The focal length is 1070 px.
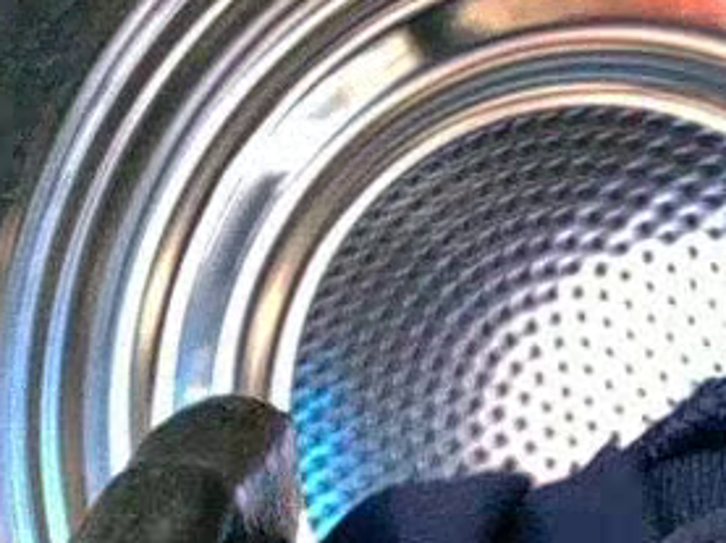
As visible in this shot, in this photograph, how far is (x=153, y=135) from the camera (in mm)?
546

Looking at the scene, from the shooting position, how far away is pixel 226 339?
559 millimetres

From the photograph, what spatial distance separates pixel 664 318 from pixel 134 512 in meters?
0.457

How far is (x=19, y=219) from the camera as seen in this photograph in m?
0.532

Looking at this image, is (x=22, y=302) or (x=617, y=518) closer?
(x=617, y=518)

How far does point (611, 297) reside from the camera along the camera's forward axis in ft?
1.665

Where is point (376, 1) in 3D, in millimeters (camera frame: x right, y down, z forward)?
(8, -131, 532)

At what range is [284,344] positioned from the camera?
56.1 centimetres

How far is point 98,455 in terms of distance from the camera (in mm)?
540

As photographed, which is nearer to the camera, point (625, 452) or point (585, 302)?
point (625, 452)

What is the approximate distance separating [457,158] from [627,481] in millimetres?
463

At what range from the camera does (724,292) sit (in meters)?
0.487

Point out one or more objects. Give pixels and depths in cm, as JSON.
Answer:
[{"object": "perforated drum", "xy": [604, 255], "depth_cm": 50.9}]

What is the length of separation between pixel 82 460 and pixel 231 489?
1.609ft

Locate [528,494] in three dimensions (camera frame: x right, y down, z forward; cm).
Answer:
(1.4, 1.9, 8.7)

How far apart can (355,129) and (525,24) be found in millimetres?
99

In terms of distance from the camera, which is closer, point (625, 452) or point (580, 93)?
point (625, 452)

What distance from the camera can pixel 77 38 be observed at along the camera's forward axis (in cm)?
52.1
